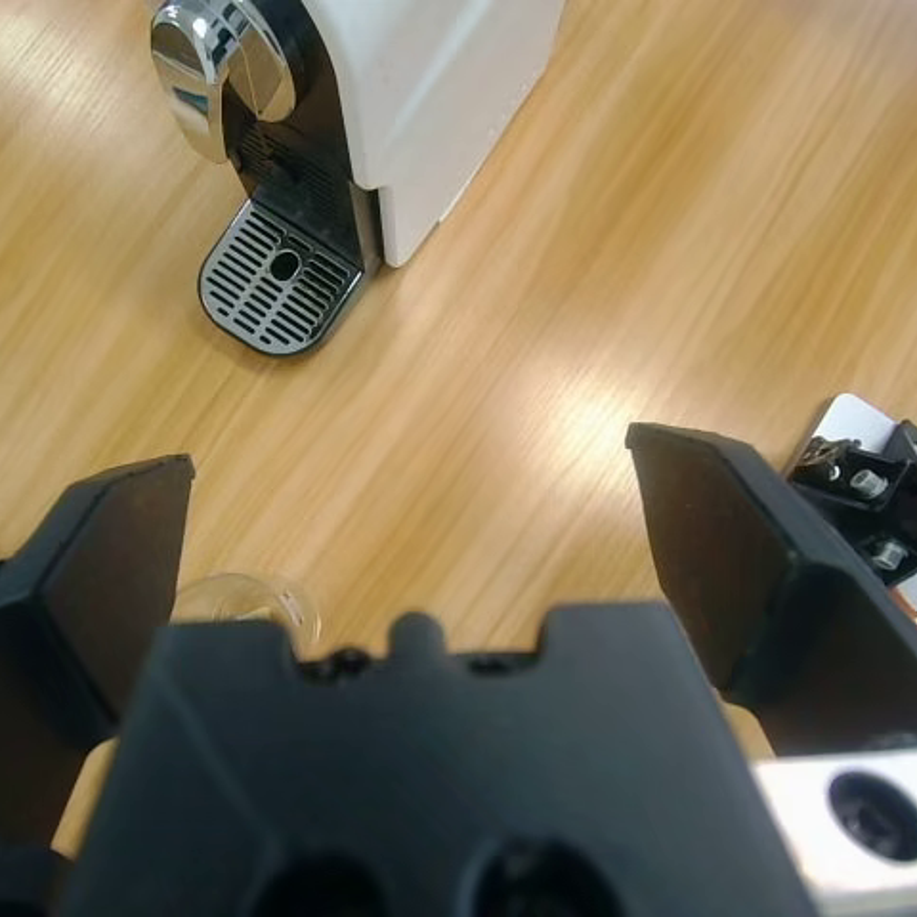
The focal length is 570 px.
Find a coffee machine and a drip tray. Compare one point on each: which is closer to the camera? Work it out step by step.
Coffee machine: pixel (354, 113), depth: about 20.9 cm
Drip tray: pixel (274, 287), depth: about 33.9 cm
Comparison: 20.9 < 33.9
Closer to the camera: coffee machine
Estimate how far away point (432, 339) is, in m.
0.362
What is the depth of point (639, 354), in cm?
36.1
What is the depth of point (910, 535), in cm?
30.0
